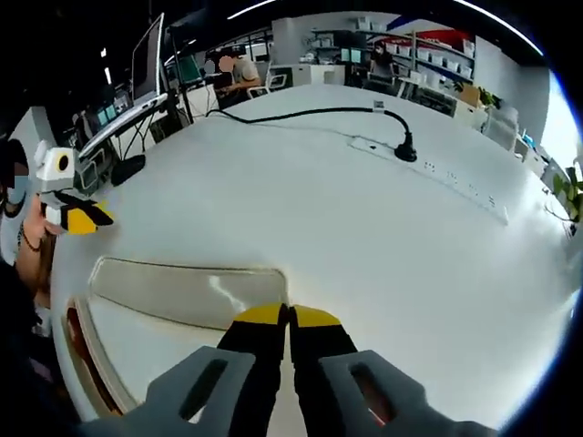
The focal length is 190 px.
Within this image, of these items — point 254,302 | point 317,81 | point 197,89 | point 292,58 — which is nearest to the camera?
point 254,302

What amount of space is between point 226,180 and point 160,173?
0.523ft

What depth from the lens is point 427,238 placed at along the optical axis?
15.3 centimetres

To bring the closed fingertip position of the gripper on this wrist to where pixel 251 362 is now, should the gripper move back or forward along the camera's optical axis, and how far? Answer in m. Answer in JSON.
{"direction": "back", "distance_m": 0.075}

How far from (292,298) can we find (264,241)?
59 mm

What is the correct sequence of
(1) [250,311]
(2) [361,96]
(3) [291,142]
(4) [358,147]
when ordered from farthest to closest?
(2) [361,96] → (3) [291,142] → (4) [358,147] → (1) [250,311]

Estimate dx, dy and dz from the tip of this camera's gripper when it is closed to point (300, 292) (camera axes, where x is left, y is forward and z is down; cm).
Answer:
(0.3, 0.7, 0.0)

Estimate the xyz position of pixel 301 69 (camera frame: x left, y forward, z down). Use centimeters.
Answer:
(-20.5, 241.1, -238.7)

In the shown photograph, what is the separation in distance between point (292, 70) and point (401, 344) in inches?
137.20

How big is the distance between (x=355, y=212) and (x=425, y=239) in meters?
0.079

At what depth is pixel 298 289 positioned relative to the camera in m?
0.138

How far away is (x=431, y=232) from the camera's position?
157 mm

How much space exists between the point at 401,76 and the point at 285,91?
13.275 ft

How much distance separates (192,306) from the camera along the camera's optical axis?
130 millimetres

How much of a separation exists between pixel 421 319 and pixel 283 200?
0.174 meters

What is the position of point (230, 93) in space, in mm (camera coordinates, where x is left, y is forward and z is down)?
(649, 1748, -1394)

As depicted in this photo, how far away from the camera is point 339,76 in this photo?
2846 mm

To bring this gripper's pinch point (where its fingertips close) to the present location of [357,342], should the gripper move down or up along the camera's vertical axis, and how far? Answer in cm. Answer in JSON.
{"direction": "down", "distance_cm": 2.9}

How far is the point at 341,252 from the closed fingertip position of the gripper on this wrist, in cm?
5.1

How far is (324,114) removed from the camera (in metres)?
0.403

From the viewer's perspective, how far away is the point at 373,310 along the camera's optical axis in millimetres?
118

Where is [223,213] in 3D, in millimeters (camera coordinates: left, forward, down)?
(70, 200, -5)

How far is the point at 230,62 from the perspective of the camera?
151.9cm

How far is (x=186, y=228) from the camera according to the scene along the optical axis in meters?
0.189

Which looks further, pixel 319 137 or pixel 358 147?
pixel 319 137

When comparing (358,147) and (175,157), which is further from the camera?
(175,157)
